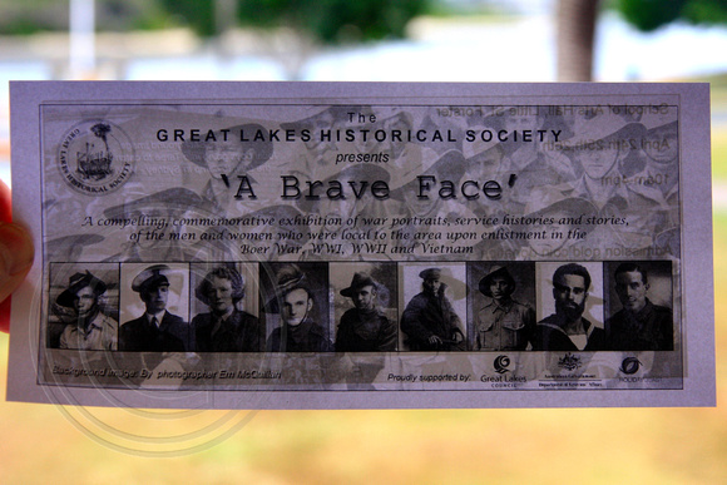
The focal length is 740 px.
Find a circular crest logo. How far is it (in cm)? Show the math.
Location: (95, 157)
Opposite edges: (59, 164), (133, 151)
Size in pixels = sqrt((133 - 59)**2 + (164 - 151)**2) = 75 px
Real size ~ 2.2 cm
Depth = focal length * real size / size in pixels = 740 * 2.2 / 75 = 21.7 cm
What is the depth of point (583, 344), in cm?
22.2
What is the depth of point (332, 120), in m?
0.221
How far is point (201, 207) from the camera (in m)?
0.221
